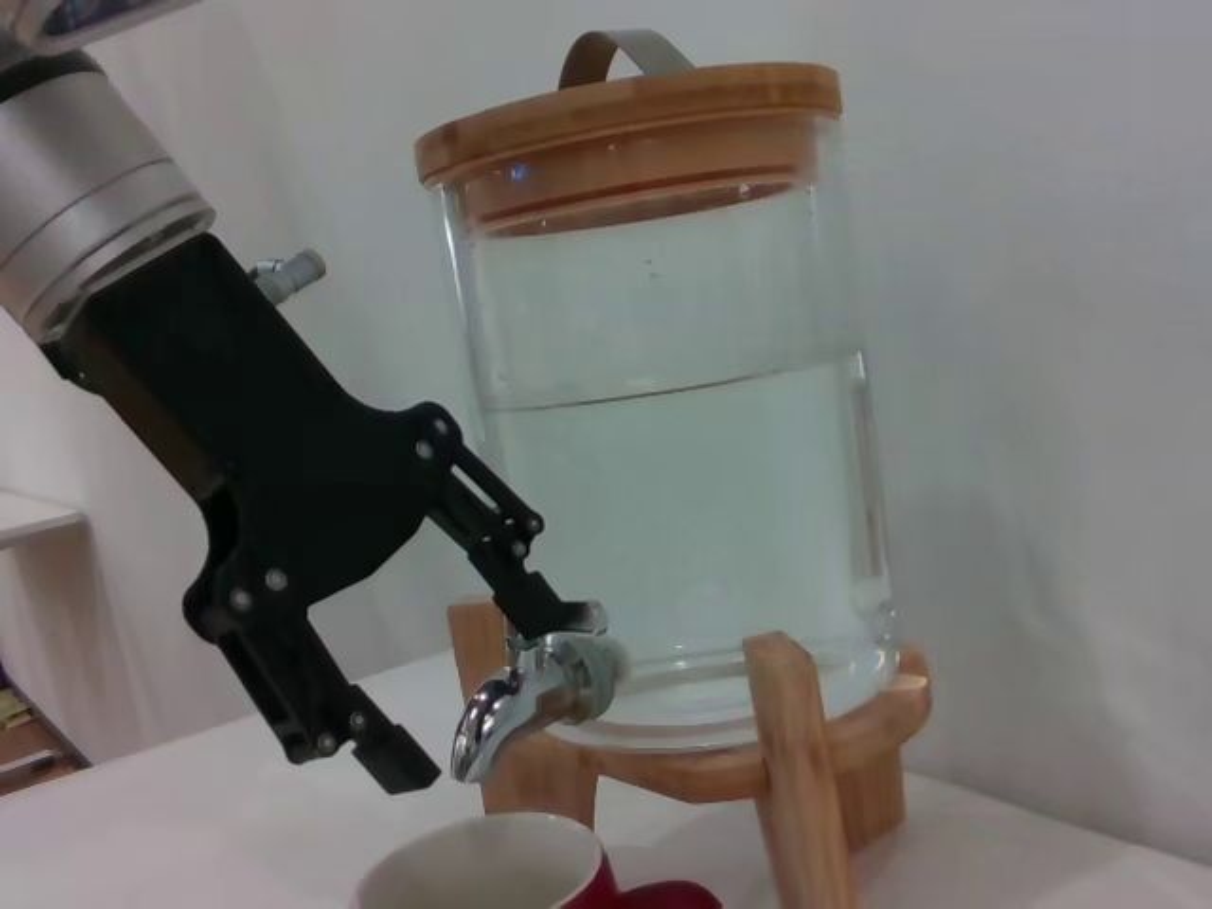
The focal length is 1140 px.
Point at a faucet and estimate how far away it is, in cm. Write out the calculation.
Pixel: (565, 677)
Edges: (457, 731), (617, 642)
Span in the image = √((617 - 457)² + (731 - 642)²) = 183 px
Real span ≈ 6.1 cm
Depth = focal length · real span / span in the image = 1140 · 6.1 / 183 = 38.0 cm
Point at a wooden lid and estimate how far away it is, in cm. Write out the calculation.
Pixel: (743, 89)
Edges: (416, 149), (838, 78)
Span in the image = √((838 - 416)² + (149 - 78)²) = 428 px
Real span ≈ 14.3 cm
Depth = focal length · real span / span in the image = 1140 · 14.3 / 428 = 38.1 cm
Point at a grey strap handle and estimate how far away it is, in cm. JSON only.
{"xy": [591, 55], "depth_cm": 41.4}
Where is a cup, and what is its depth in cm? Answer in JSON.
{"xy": [502, 860], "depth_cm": 40.0}
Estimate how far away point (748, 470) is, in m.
0.38
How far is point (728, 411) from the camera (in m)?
0.38
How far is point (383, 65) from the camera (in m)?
0.87
